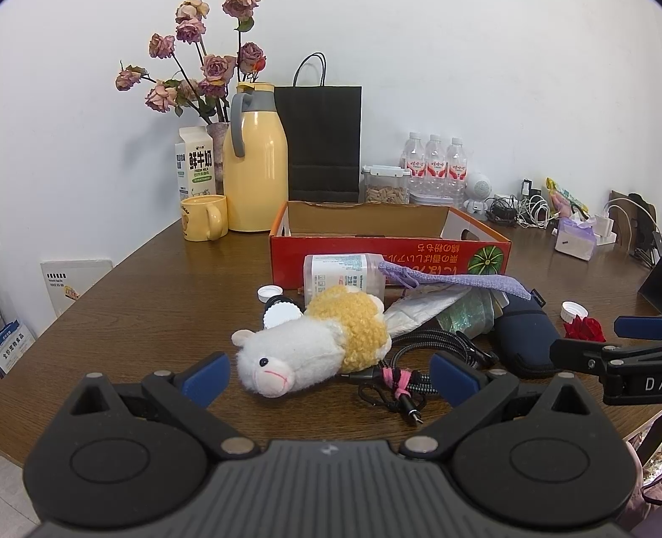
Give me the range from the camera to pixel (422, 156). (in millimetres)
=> 811 mm
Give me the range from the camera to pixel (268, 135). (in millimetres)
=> 580 mm
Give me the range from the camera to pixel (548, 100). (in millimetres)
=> 765 mm
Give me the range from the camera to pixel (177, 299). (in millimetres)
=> 369 mm
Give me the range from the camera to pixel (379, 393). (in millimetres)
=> 227 mm
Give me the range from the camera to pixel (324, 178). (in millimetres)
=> 746 mm
